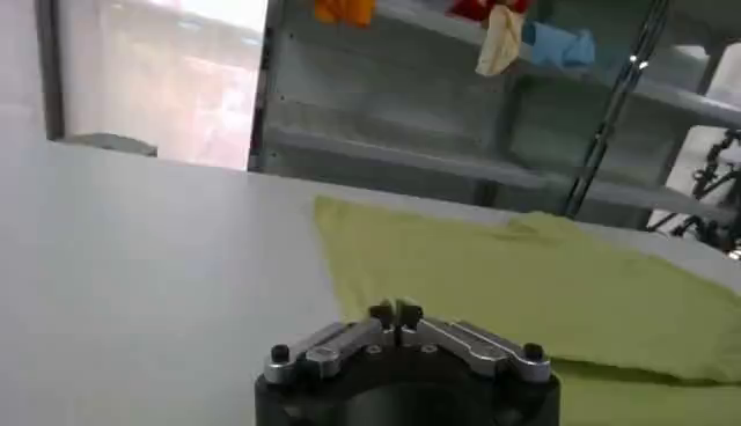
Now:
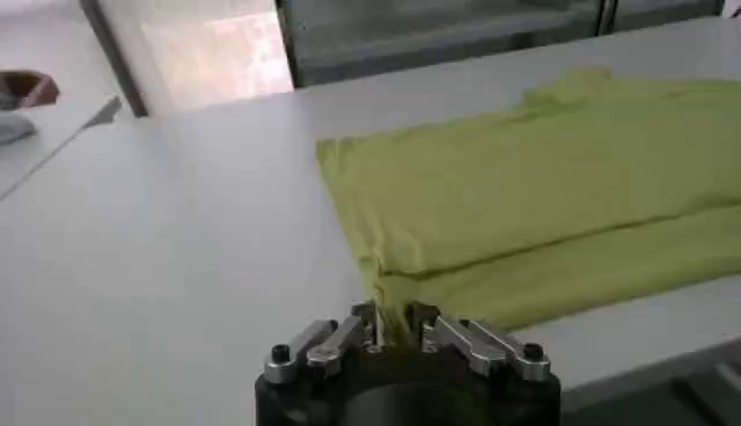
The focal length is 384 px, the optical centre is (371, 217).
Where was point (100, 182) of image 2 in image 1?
out of view
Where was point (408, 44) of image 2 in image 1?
[388, 154]
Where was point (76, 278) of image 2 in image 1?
out of view
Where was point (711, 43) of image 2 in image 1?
[716, 275]
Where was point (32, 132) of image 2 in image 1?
out of view
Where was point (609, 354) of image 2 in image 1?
out of view
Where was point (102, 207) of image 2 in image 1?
out of view
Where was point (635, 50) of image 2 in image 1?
[644, 255]
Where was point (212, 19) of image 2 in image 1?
[187, 52]
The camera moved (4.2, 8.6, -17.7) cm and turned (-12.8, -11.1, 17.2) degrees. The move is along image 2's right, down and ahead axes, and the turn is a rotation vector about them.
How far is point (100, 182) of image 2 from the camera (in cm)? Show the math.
Match in image 1: out of view, so can't triangulate
Depth by eye ≈ 45.2 cm
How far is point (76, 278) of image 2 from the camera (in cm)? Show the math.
Match in image 1: out of view, so can't triangulate
Depth by eye ≈ 31.3 cm
